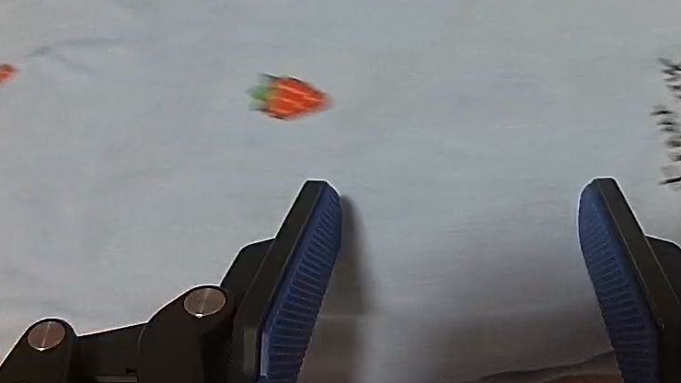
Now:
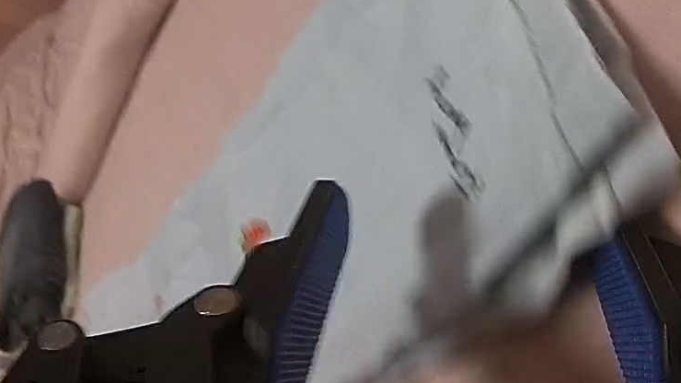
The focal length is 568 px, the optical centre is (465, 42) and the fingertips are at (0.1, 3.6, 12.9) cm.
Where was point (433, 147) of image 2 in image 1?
[644, 116]
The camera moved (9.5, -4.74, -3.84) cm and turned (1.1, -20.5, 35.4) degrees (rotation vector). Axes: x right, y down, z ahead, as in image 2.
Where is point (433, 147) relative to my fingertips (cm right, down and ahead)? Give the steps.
In image 1: (644, 116)
Lens distortion: small
With the camera's turn undone = (644, 116) rotated by (-1.1, 20.5, -35.4) degrees = (912, -70)
Shift in x = 912 - 433 = 479 px
Pixels from centre = 912 - 465 = 447 px
Depth = (focal length * move right - pixels from centre * move ahead) / shift = (568 * 9.5 - 447 * (-3.84)) / 479 = (5396 - (-1716.48)) / 479 = 7112.48 / 479 = 14.8 cm
Right of the camera = (x - centre x) * depth / focal length = (433 - 465) * 14.8 / 568 = -0.8 cm
Down from the camera = (y - centre y) * depth / focal length = (147 - 42) * 14.8 / 568 = 2.7 cm
Offset = (right, down, depth) - fingertips = (-0.8, 2.7, 14.8) - (0.1, 3.6, 12.9) = (-0.9, -0.9, 1.9) cm
Between the fingers? no
